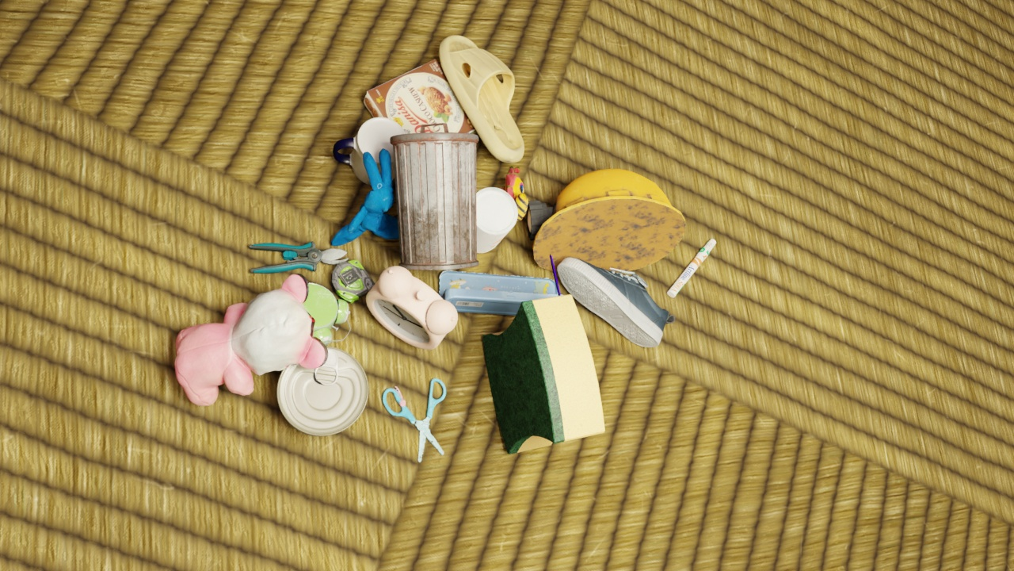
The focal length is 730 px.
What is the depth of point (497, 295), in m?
1.167
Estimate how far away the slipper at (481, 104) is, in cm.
124.3
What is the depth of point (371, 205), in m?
1.089
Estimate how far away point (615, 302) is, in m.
1.198
